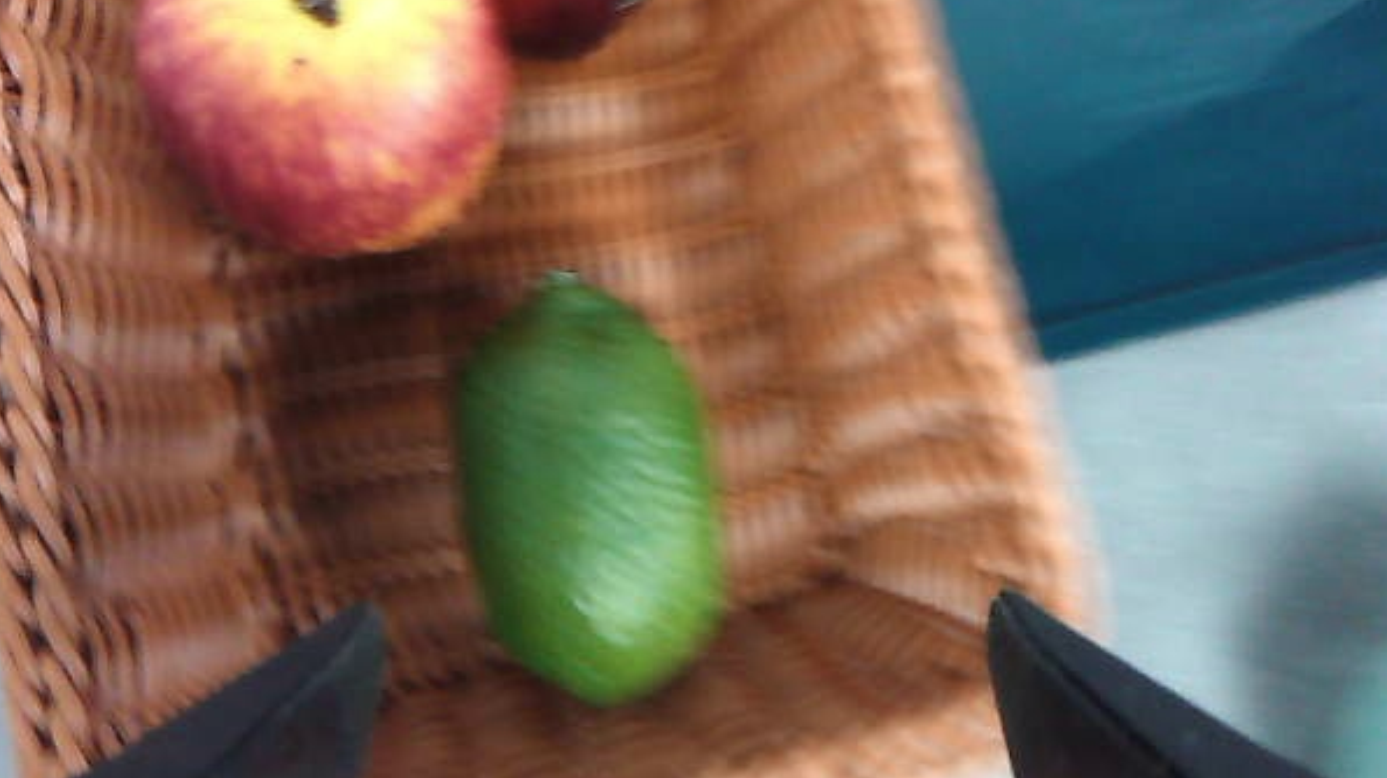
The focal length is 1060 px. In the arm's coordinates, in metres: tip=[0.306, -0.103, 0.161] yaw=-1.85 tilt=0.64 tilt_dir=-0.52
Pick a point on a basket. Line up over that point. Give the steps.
Basket: pixel (859, 376)
Where the gripper would land: (624, 638)
Gap right in the image ≈ 0.058 m
Gap up in the image ≈ 0.060 m
Image right, in the arm's axes = (cos(yaw), sin(yaw)) = (cos(-1.85), sin(-1.85)) = (-0.276, -0.961)
Image up, in the arm's axes = (-sin(yaw), cos(yaw)) = (0.961, -0.276)
Move = gap right × image right + gap up × image up = 0.058 × (-0.276, -0.961) + 0.060 × (0.961, -0.276) = (0.042, -0.072) m
Goal = tip + move = (0.306, -0.103) + (0.042, -0.072) = (0.348, -0.175) m
Length of the move = √(0.042² + (-0.072)²) = 0.083 m
Already lined up (within 0.02 m)? 0.083 ≥ 0.02, so no
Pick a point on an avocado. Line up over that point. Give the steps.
Avocado: pixel (590, 490)
Where the gripper would land: (624, 638)
Gap right in the image ≈ -0.008 m
Gap up in the image ≈ 0.027 m
Image right, in the arm's axes = (cos(yaw), sin(yaw)) = (cos(-1.85), sin(-1.85)) = (-0.276, -0.961)
Image up, in the arm's axes = (-sin(yaw), cos(yaw)) = (0.961, -0.276)
Move = gap right × image right + gap up × image up = -0.008 × (-0.276, -0.961) + 0.027 × (0.961, -0.276) = (0.028, 0.000) m
Goal = tip + move = (0.306, -0.103) + (0.028, 0.000) = (0.334, -0.103) m
Length of the move = √(0.028² + 0.000²) = 0.028 m
Already lined up (within 0.02 m)? 0.028 ≥ 0.02, so no
